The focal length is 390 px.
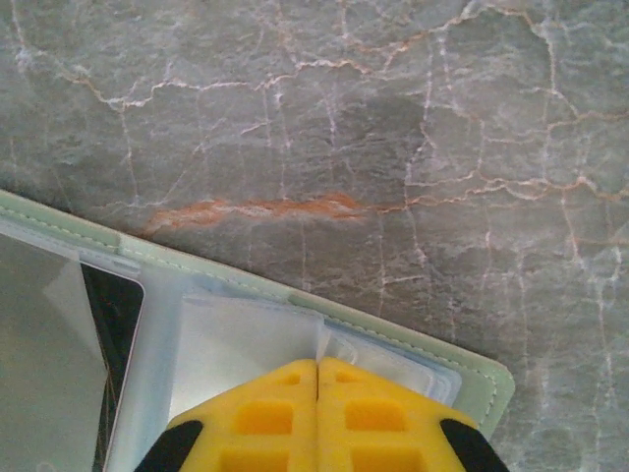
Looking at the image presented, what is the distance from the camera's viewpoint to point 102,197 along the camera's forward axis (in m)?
0.098

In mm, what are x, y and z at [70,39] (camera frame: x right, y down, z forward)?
(-59, -46, 90)

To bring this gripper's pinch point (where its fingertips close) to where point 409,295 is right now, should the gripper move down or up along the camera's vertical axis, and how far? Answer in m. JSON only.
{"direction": "up", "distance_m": 0.020}

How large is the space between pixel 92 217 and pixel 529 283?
110 mm

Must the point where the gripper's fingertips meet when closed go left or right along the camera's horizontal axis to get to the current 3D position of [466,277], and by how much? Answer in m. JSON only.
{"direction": "right", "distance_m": 0.035}

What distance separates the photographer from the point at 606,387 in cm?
9.3

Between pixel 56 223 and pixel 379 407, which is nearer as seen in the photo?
pixel 379 407

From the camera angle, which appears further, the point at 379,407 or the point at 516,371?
the point at 516,371

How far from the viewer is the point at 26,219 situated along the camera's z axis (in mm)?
99

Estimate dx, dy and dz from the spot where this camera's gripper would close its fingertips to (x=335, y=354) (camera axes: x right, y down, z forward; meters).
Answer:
(0.004, -0.005, 0.003)

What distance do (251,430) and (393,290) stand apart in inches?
1.75

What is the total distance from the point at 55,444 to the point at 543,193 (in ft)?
0.477

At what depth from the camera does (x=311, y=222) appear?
93 mm

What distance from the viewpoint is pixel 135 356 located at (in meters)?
0.100

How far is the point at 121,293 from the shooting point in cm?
9.8

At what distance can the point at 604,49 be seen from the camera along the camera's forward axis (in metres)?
0.078

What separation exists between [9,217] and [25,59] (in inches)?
1.57

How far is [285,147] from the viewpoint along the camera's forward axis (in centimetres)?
9.0

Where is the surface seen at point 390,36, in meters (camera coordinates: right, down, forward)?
(0.016, -0.042, 0.082)

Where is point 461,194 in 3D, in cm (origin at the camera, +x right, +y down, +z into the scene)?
(3.3, -0.9, 8.7)

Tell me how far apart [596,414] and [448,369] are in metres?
0.038

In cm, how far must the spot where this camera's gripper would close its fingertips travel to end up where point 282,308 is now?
1.9

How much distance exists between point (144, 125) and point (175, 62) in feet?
0.055

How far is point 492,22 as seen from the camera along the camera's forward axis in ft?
0.261
